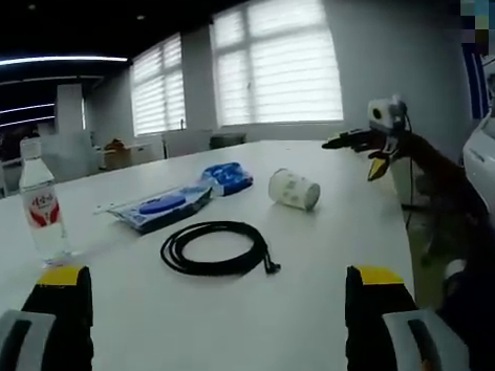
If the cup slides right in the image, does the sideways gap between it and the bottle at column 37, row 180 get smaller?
no
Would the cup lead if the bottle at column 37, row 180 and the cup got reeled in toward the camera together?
no
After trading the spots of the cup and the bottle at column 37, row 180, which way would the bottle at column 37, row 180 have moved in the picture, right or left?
right
